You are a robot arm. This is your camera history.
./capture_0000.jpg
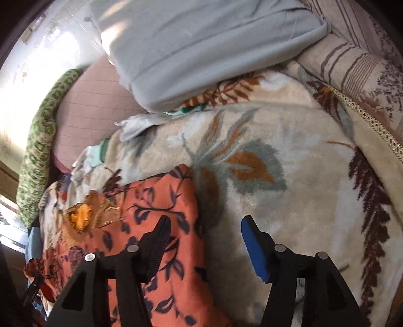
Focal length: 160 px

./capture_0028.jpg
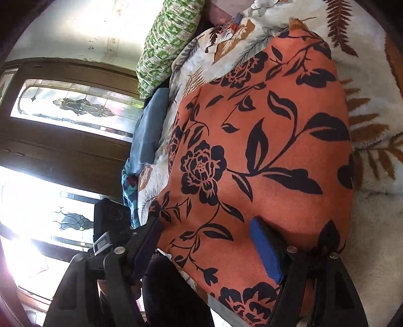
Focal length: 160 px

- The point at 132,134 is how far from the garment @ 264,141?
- 113.3 centimetres
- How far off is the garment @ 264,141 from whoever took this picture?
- 11.7 centimetres
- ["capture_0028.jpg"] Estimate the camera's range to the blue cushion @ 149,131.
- 50.0 centimetres
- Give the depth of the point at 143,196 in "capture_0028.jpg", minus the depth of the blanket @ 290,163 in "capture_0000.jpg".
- 37.8 centimetres
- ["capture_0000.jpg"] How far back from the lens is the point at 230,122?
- 18.5 centimetres
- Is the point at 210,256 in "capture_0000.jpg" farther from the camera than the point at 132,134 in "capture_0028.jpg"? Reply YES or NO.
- NO
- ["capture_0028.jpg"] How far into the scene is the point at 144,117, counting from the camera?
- 58.7 centimetres
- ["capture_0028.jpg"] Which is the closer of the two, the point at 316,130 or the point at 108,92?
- The point at 316,130
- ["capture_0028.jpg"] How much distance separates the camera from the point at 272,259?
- 7.5 centimetres
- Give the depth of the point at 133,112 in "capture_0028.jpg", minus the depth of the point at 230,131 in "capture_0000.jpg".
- 84.2 centimetres
